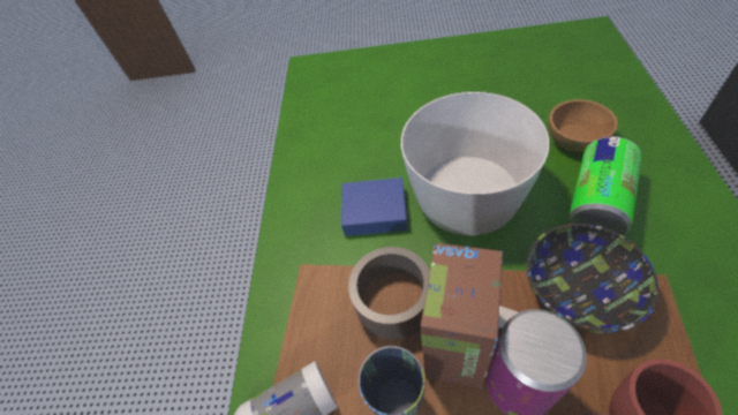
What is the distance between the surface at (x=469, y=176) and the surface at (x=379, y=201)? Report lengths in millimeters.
139
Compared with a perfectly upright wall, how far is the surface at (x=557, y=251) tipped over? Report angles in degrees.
47
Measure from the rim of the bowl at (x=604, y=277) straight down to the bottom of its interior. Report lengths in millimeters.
36
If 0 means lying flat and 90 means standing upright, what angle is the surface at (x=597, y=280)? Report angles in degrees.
0
